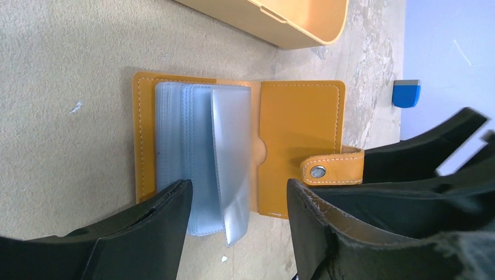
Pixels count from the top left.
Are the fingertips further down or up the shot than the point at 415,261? up
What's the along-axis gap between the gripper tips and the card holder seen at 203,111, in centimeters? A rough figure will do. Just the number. 2
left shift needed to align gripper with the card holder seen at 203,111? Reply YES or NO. YES
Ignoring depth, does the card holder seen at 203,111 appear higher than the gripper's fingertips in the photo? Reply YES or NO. YES
